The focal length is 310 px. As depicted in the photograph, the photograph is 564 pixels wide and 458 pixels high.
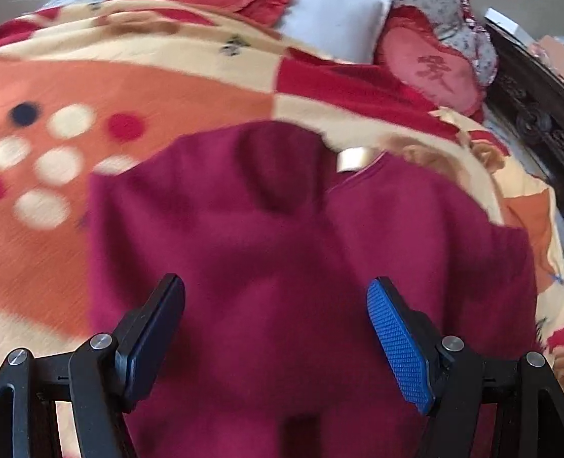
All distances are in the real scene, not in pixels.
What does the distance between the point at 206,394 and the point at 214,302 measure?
0.054 meters

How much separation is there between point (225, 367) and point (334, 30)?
0.709m

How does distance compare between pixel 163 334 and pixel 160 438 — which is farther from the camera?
pixel 160 438

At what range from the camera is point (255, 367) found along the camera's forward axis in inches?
6.28

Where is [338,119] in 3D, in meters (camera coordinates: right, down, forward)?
(0.059, -0.112, 0.304)

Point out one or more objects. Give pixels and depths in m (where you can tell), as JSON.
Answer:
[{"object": "white pillow", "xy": [335, 10], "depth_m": 0.595}, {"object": "dark red fleece garment", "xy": [279, 238], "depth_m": 0.201}, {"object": "patterned blanket", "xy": [1, 157]}]

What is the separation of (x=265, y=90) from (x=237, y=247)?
0.185m

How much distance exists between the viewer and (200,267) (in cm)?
18.3

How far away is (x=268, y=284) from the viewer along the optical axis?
7.40 inches

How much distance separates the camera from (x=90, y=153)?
20.5 centimetres

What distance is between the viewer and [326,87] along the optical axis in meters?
0.337

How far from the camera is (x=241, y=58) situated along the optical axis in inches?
11.97

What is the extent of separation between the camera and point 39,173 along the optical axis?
186 mm

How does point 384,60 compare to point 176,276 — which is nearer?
point 176,276

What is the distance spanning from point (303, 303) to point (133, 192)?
0.128m

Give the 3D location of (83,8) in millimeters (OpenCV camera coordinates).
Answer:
(-274, -297, 285)

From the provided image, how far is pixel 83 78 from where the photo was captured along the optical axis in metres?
0.223

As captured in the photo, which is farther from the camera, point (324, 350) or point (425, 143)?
point (425, 143)
